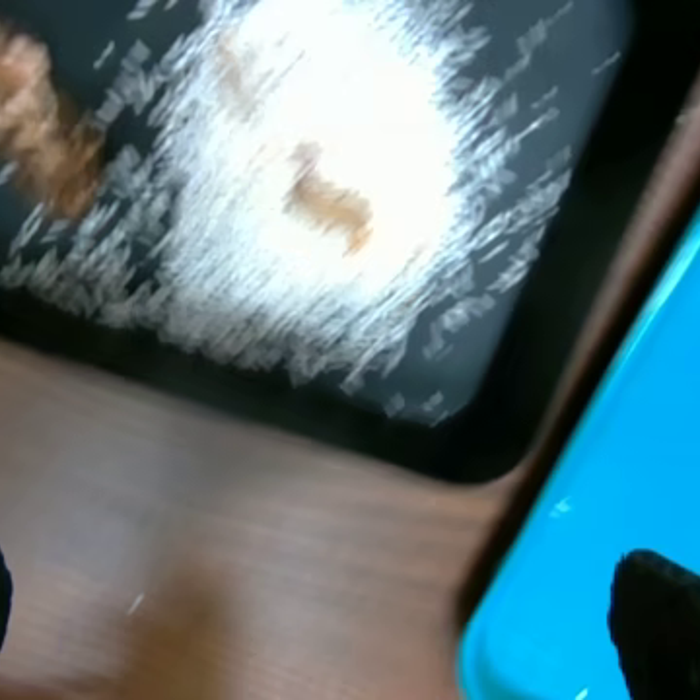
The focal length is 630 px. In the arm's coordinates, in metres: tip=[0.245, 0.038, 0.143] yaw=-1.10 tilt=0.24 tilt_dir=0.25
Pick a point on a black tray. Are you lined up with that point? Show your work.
Black tray: at (455, 430)
Spot straight below the gripper: (289, 355)
Gap right in the image ~ 0.064 m
Gap up in the image ~ -0.028 m
Image right, in the arm's axes = (cos(yaw), sin(yaw)) = (cos(-1.10), sin(-1.10)) = (0.454, -0.891)
Image up, in the arm's axes = (-sin(yaw), cos(yaw)) = (0.891, 0.454)
Move = gap right * image right + gap up * image up = 0.064 * (0.454, -0.891) + (-0.028) * (0.891, 0.454) = (0.004, -0.070) m
Goal = tip + move = (0.245, 0.038) + (0.004, -0.070) = (0.249, -0.032) m
Distance to move = sqrt(0.004**2 + (-0.070)**2) = 0.070 m
Lined up (within 0.02 m)? 0.070 >= 0.02, so no
